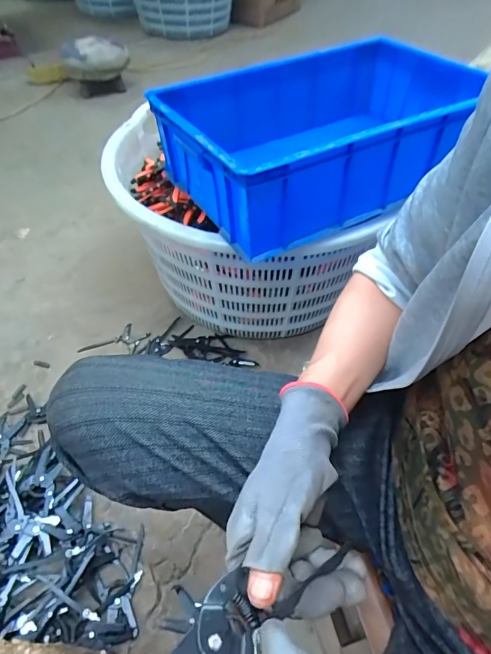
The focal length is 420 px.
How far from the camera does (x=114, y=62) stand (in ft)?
4.66

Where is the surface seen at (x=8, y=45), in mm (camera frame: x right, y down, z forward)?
(-1043, -1242, 1848)

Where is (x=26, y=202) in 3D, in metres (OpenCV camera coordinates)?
(-0.630, -0.359, 1.216)

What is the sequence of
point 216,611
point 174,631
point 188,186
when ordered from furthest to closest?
point 188,186 → point 174,631 → point 216,611

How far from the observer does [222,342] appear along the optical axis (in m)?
0.93

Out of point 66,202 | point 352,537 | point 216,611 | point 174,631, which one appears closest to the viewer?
point 216,611

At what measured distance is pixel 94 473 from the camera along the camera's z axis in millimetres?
371

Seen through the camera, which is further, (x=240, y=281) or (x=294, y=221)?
(x=240, y=281)

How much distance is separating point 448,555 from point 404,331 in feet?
0.55

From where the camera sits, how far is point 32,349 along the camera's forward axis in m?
0.92

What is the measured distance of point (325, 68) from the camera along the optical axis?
79.4 centimetres

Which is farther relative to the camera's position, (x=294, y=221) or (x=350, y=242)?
(x=350, y=242)

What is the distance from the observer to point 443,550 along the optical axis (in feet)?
0.99

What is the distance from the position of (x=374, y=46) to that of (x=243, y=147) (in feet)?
1.11

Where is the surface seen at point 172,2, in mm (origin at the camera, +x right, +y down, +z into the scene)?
(-275, -1230, 1573)

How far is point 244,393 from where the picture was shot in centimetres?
39.9

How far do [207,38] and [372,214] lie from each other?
160.3 cm

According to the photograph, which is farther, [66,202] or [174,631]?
[66,202]

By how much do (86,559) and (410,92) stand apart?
975 mm

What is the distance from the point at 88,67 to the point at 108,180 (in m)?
1.01

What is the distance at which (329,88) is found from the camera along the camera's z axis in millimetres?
811

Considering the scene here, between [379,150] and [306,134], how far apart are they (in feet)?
1.00

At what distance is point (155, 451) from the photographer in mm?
363
